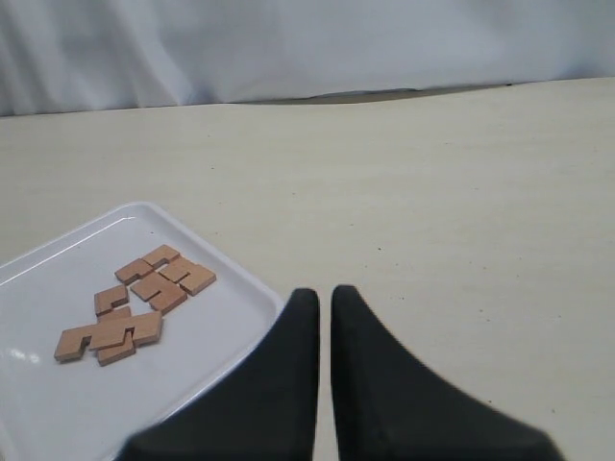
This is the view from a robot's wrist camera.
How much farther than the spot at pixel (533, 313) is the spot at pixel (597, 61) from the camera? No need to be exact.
12 inches

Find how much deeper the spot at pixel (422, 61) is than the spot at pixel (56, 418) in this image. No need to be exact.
13 inches

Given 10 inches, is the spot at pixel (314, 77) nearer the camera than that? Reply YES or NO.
NO

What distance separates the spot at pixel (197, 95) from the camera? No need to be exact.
30 inches

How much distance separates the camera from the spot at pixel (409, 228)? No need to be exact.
17 inches

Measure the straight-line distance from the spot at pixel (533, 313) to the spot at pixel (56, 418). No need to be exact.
13 inches

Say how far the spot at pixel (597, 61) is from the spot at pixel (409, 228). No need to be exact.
16 inches

